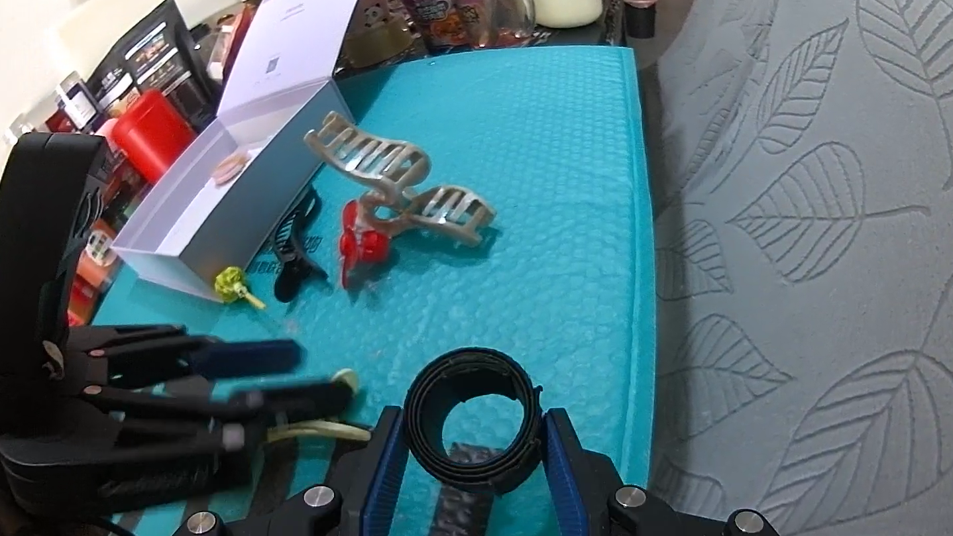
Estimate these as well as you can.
Operator: open gripper how much for the black strap roll @ (463, 374)?
Robot: Best guess: 3.8 cm.
Operator: Which is at less depth: the black strap roll @ (463, 374) or the red can @ (150, 132)?
Robot: Looks like the black strap roll.
